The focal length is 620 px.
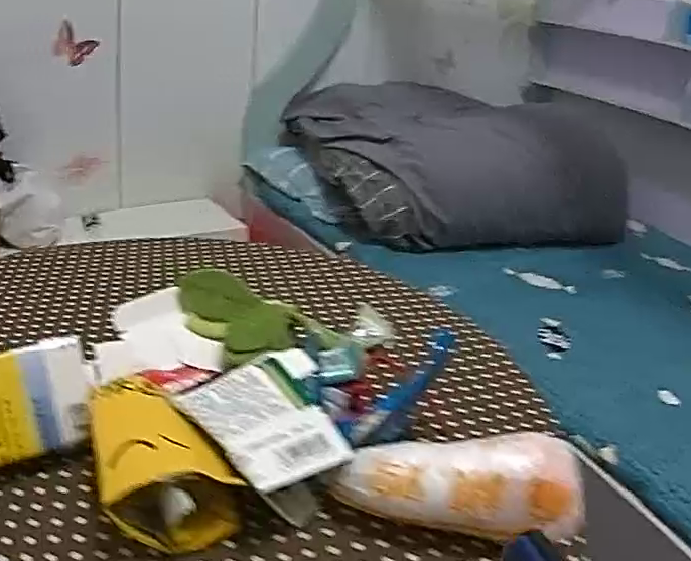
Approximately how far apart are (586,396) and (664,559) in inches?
12.08

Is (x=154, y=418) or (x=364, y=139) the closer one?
(x=154, y=418)

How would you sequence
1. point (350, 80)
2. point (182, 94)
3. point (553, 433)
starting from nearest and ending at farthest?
1. point (553, 433)
2. point (182, 94)
3. point (350, 80)

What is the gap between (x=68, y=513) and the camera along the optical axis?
0.868 ft

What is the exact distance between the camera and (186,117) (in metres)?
1.730

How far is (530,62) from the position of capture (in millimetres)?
2269

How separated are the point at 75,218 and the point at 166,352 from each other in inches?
54.88

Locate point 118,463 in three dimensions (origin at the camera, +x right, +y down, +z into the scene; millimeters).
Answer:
(-96, 78, 244)

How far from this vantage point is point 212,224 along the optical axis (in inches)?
64.24

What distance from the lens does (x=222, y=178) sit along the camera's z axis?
1.857m

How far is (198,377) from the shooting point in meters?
0.363

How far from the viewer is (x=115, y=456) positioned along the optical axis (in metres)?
0.247

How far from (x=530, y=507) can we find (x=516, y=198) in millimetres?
1325

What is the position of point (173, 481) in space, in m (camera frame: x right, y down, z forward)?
(-0.071, 0.084, 0.244)

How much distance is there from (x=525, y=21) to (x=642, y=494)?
1.940 meters

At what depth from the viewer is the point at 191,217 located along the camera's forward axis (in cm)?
168.2

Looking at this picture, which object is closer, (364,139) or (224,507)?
(224,507)

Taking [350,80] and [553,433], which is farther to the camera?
[350,80]

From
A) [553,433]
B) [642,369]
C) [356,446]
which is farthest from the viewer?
[642,369]

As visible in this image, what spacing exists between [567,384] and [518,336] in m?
0.157

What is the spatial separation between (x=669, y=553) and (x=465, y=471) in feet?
2.063

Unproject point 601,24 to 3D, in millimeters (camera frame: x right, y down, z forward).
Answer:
(947, -937, 1979)

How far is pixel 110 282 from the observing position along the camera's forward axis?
51.7 centimetres
